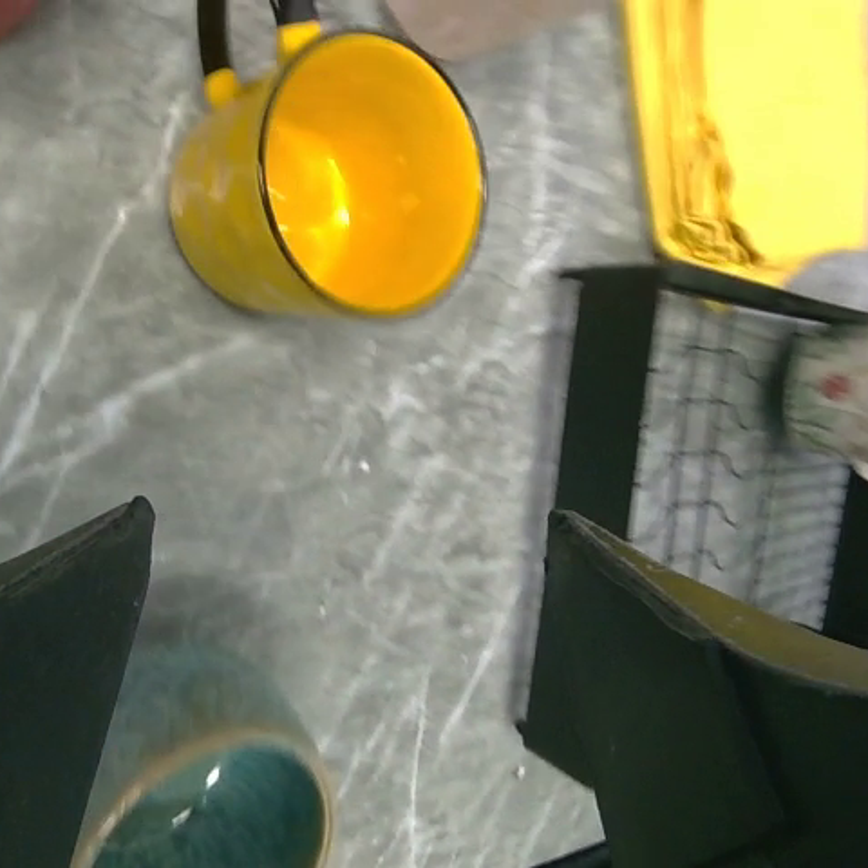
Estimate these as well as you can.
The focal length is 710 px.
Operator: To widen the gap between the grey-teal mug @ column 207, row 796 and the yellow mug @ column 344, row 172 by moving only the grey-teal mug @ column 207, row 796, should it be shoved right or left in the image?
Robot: left
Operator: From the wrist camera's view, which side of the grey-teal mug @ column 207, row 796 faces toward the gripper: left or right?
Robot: right
